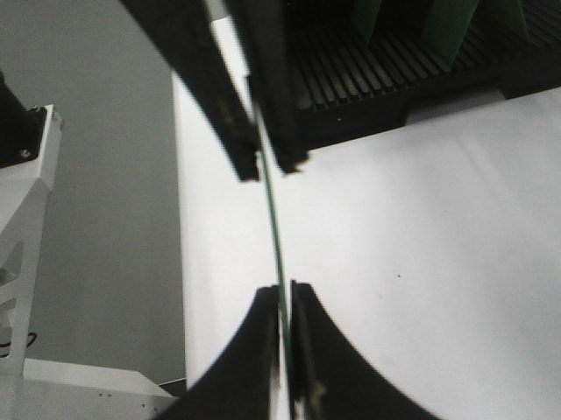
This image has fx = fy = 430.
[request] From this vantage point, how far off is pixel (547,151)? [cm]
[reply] Pixel (547,151) sits about 32.2 centimeters away.
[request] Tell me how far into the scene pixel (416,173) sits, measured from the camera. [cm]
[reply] Looks like 33.1 centimeters.
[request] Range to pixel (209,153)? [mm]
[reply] About 383 millimeters.
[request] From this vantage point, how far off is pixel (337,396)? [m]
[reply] Around 0.066 meters.
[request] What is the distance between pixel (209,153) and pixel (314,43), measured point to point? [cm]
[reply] Best guess: 15.3 centimeters.
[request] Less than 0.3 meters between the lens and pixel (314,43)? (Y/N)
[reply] N
